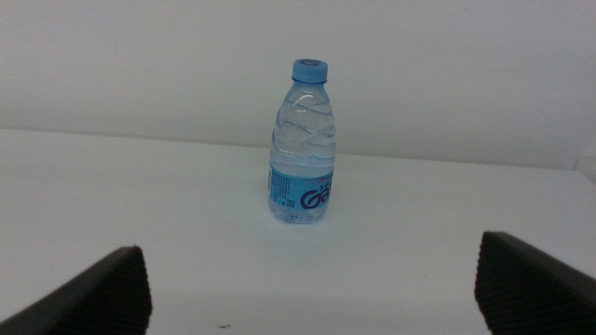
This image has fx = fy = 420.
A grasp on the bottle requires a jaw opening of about 2.4 inches.
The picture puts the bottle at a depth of 15.1 inches.
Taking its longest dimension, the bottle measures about 6.3 inches.
